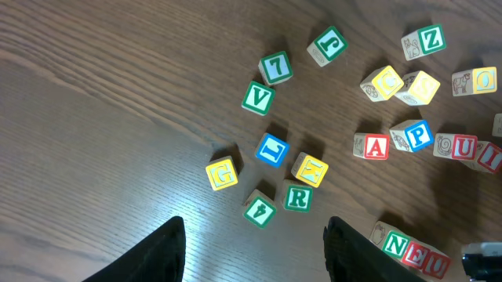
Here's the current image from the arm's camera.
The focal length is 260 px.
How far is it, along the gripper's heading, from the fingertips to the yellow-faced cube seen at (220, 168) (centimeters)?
17.6cm

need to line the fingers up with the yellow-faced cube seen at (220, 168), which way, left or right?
left

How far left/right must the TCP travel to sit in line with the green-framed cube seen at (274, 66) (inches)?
right by 1.0in

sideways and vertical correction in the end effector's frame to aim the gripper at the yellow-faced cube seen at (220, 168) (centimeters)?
left by 3.6cm, down by 8.3cm

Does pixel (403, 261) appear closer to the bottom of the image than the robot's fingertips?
yes

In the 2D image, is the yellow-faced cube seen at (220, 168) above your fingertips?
yes

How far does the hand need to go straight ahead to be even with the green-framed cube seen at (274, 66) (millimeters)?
222mm

